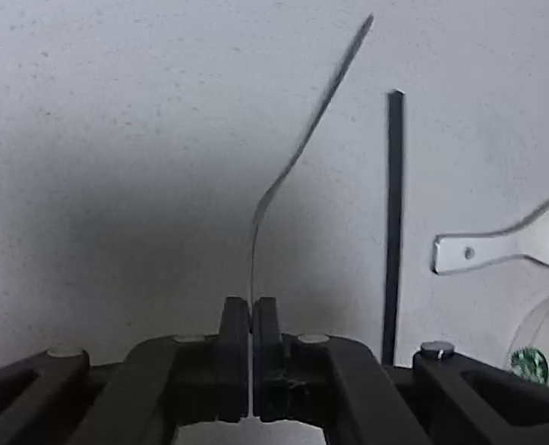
the metal fork at [303, 145] z distance from camera (meters):
0.215
the black chopstick at [395, 227] vs the surface at [20, 2] farther:
black chopstick at [395, 227]
farther item, the white ceramic spoon at [528, 234] vs the surface at [304, 258]:
white ceramic spoon at [528, 234]
the surface at [14, 157]/the surface at [209, 284] farther from lens:
surface at [209, 284]
the surface at [274, 212] camera depth (meters):
0.212
depth at the surface at [436, 233] (meters):
0.265
